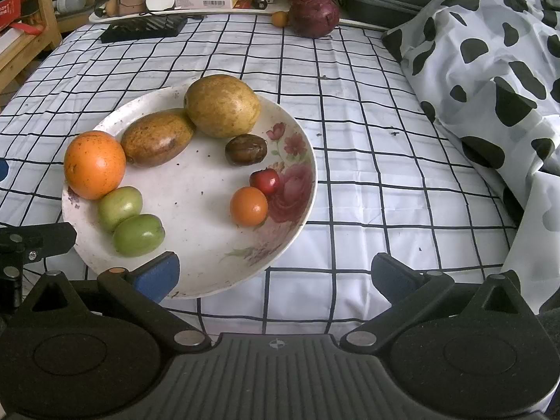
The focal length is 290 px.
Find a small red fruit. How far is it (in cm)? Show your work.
Position in the image: (265, 182)
Edge pixels: (254, 172), (276, 187)
Span in the image = √((276 - 254)² + (187 - 172)²) = 27 px
Physical span ≈ 2.0 cm
Depth = focal length × physical span / span in the image = 290 × 2.0 / 27 = 21.5 cm
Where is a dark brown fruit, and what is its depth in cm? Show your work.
Position in the image: (246, 149)
Edge pixels: (225, 149), (267, 149)
Span in the image = 267 - 225 = 42 px
Physical span ≈ 3.4 cm
Depth = focal length × physical span / span in the image = 290 × 3.4 / 42 = 23.5 cm
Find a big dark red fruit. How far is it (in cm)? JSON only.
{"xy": [313, 14], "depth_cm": 36.6}
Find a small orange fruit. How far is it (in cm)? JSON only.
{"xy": [279, 18], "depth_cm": 41.4}
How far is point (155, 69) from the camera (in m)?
0.34
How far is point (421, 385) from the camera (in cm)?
3.8
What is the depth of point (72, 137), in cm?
26.3
